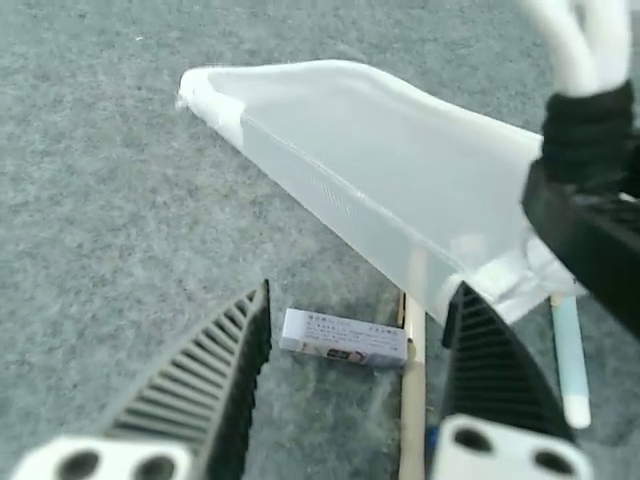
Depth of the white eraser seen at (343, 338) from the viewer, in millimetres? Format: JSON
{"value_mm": 204}
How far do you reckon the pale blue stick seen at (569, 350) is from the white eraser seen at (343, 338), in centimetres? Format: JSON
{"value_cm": 11.3}
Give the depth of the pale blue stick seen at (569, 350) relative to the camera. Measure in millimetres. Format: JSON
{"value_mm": 221}
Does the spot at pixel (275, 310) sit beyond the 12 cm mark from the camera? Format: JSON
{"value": true}
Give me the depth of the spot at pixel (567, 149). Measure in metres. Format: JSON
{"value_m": 0.105}
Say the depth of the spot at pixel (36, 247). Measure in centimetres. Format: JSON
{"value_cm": 22.1}
